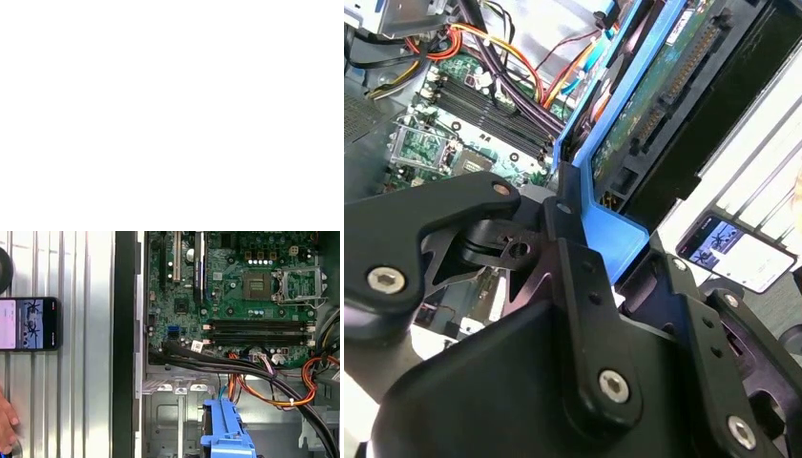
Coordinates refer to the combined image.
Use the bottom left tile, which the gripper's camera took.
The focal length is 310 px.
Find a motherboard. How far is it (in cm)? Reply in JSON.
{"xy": [247, 272], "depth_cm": 45.1}
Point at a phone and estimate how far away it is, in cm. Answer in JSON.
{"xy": [5, 322], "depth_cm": 45.1}
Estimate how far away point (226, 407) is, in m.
0.192
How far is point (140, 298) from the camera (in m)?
0.301
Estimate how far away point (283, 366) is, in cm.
44.8
